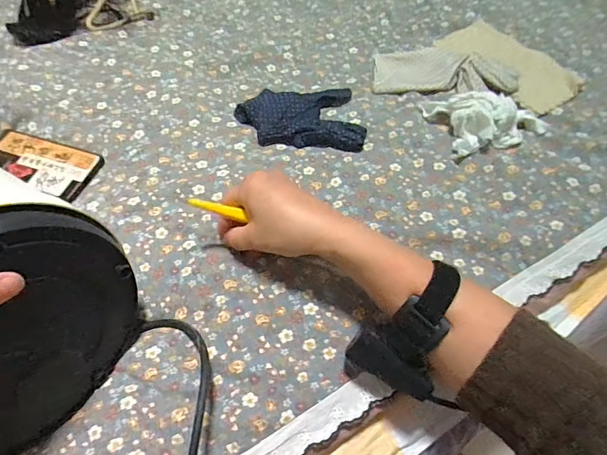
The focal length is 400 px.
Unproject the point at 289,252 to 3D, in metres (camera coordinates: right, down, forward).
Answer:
(-0.012, 0.021, 0.342)

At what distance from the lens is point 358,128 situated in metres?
0.478

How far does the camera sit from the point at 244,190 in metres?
0.352

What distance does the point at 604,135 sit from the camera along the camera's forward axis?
1.409ft

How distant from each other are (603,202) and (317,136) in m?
0.311

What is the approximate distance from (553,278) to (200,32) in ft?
1.965

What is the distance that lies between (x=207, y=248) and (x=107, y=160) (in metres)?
0.200

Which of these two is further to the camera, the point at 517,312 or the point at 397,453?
the point at 397,453

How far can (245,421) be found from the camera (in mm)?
328

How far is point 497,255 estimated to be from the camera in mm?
405

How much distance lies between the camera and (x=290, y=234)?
0.336m

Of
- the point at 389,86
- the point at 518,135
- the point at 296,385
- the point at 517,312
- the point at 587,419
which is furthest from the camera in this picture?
the point at 389,86

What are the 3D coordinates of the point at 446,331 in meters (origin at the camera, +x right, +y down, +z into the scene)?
(0.104, 0.075, 0.286)

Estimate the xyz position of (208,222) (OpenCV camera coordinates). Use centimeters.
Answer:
(-10.0, -0.6, 41.9)

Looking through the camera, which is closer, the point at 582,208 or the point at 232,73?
the point at 582,208

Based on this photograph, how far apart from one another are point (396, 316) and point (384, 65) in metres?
0.394

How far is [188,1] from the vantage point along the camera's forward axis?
0.716 m

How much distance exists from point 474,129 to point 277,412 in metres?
0.363

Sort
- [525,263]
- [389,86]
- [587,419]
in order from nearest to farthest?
[587,419] → [525,263] → [389,86]

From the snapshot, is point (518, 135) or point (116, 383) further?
point (518, 135)

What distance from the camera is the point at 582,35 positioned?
522mm

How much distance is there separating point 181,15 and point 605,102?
63.6cm

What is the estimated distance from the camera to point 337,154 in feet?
1.551
